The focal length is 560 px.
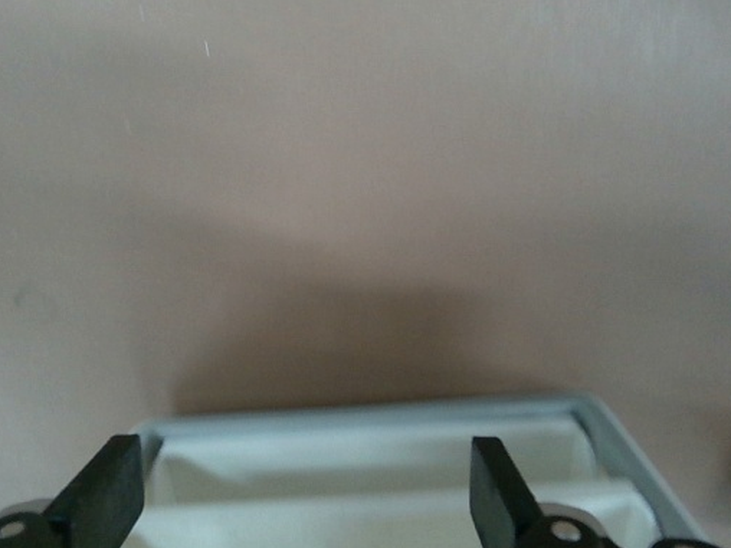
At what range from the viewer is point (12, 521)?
103 mm

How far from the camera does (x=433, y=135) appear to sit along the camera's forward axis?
0.946 feet

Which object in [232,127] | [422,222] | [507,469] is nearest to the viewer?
[507,469]

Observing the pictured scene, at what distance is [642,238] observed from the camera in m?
0.310

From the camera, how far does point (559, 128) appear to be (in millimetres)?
287

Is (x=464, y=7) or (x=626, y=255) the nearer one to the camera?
(x=464, y=7)

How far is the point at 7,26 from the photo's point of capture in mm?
265

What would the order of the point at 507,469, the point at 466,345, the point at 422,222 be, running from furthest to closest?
the point at 466,345 → the point at 422,222 → the point at 507,469

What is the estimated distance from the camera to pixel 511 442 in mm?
329

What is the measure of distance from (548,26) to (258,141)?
155mm

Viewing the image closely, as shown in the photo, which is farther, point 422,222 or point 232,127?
point 422,222

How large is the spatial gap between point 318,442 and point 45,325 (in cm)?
17.9

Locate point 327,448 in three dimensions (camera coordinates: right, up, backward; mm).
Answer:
(-23, -103, -333)

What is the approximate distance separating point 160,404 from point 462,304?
0.653 feet

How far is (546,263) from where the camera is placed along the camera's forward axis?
1.036ft

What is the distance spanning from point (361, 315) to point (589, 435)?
0.144 m

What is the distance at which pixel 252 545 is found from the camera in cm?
27.1

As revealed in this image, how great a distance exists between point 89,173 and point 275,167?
102 mm

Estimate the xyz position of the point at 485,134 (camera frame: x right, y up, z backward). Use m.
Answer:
(0.062, 0.072, -0.288)

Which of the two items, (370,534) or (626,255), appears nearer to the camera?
(370,534)

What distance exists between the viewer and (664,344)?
33.6 cm

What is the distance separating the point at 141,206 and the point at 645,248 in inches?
10.98

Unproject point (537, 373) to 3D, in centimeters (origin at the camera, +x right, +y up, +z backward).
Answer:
(10.4, -6.0, -34.3)
